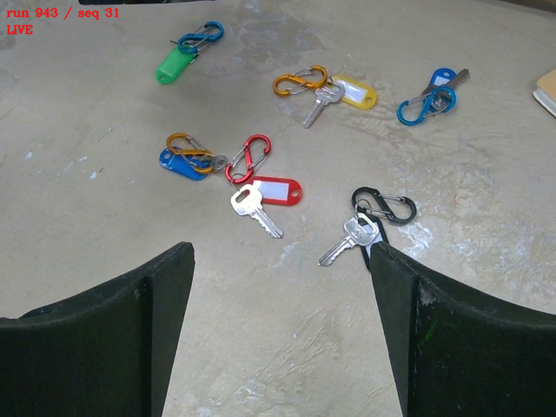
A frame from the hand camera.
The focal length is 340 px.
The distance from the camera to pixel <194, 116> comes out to 316 mm.
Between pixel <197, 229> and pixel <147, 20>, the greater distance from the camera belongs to pixel <147, 20>.
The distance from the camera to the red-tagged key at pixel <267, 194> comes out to 283 mm.
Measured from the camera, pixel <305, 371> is 240 mm away.
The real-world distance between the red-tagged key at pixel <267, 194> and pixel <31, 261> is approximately 205 mm.
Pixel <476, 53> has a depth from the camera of 317 mm.
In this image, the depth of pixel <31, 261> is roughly 282 mm.
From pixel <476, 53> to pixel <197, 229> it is 302 mm.
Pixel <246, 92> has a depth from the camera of 321 mm.
